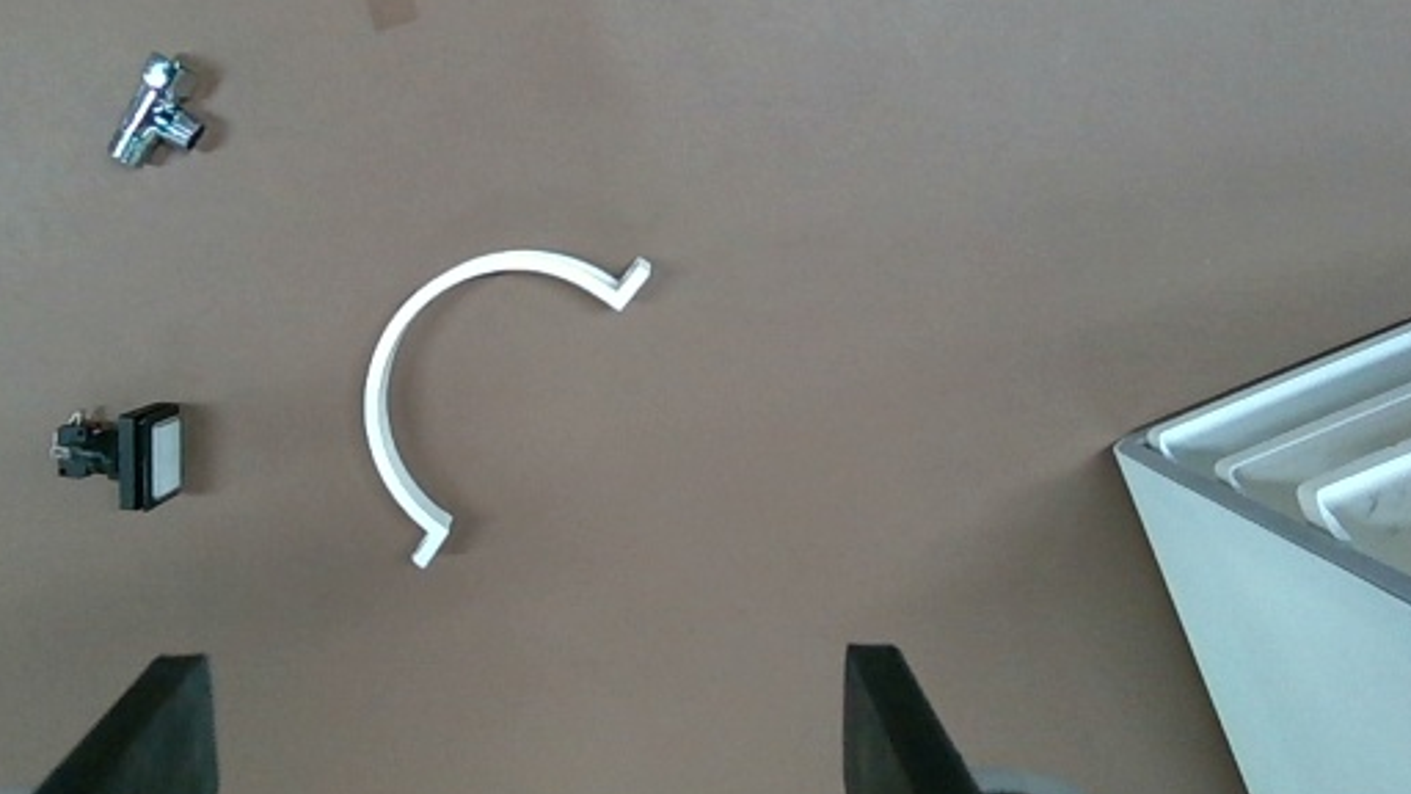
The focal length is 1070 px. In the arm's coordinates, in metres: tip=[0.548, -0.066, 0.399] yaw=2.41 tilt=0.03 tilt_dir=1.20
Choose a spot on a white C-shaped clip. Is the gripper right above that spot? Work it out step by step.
White C-shaped clip: pixel (613, 290)
Where the gripper would land: (573, 296)
Gap right in the image ≈ 0.020 m
Gap up in the image ≈ 0.005 m
Image right, in the arm's axes = (cos(yaw), sin(yaw)) = (cos(2.41), sin(2.41)) = (-0.744, 0.668)
Image up, in the arm's axes = (-sin(yaw), cos(yaw)) = (-0.668, -0.744)
Move = gap right * image right + gap up * image up = 0.020 * (-0.744, 0.668) + 0.005 * (-0.668, -0.744) = (-0.018, 0.010) m
New position = tip + move = (0.548, -0.066) + (-0.018, 0.010) = (0.530, -0.056) m
Distance to move = sqrt((-0.018)^2 + 0.010^2) = 0.021 m
Lined up (within 0.02 m)? 0.021 >= 0.02, so no
